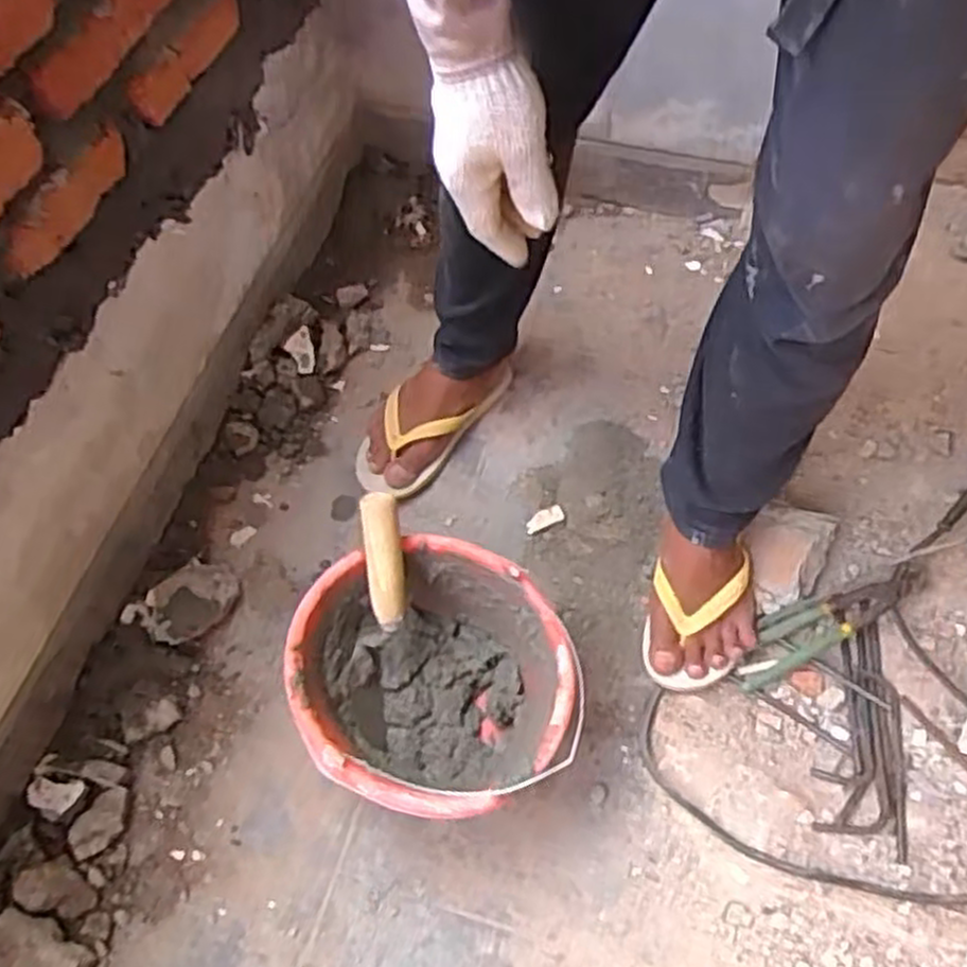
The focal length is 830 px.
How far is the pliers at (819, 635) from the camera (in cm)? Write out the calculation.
Edge pixels: (736, 671), (889, 583)
Real span parallel to the image plane ~ 18.0 cm
Apparent span = sqrt((889 - 736)**2 + (671 - 583)**2) = 177 px
Depth = focal length * real span / apparent span = 830 * 18.0 / 177 = 84.4 cm
